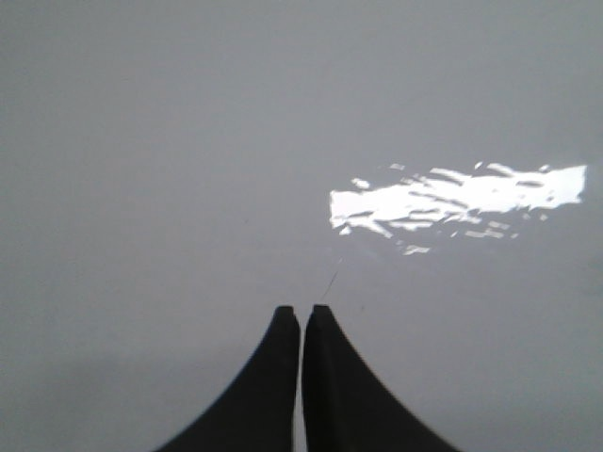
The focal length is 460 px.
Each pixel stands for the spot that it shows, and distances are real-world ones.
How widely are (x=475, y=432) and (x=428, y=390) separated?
26mm

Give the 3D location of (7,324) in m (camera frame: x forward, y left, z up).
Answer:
(0.246, 0.155, -0.061)

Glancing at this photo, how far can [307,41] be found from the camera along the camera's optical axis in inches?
12.33

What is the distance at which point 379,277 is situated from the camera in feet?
0.802

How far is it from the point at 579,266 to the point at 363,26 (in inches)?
7.77

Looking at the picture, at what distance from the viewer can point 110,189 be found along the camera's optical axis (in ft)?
0.901

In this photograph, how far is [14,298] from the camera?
0.251 metres

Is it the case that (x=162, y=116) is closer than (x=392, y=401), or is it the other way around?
(x=392, y=401)

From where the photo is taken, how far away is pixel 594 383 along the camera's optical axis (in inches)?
8.52

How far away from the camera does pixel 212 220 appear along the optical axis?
0.263 metres

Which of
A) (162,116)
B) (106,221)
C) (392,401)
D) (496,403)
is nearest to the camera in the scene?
(392,401)

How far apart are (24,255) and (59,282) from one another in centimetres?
2.8

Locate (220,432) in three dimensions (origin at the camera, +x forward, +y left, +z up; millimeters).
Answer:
(64, 11, -31)

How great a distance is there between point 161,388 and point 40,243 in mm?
109

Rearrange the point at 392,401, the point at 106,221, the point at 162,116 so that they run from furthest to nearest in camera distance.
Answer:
1. the point at 162,116
2. the point at 106,221
3. the point at 392,401

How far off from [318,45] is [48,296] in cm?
22.2

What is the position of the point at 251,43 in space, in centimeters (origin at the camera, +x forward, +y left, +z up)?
(31.6, 3.4, 11.1)

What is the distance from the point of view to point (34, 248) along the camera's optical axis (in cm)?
26.2

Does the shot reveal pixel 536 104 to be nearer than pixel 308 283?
No

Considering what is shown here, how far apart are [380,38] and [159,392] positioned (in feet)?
0.821

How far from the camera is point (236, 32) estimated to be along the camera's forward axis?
32.1 centimetres

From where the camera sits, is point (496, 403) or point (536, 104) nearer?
point (496, 403)

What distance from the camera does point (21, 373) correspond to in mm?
236
